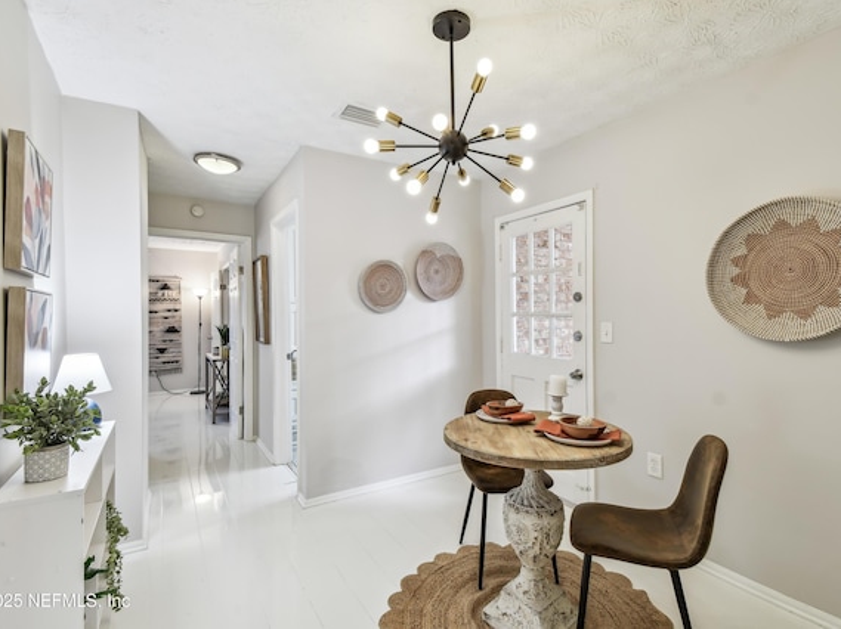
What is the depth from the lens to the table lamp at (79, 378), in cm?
189.0
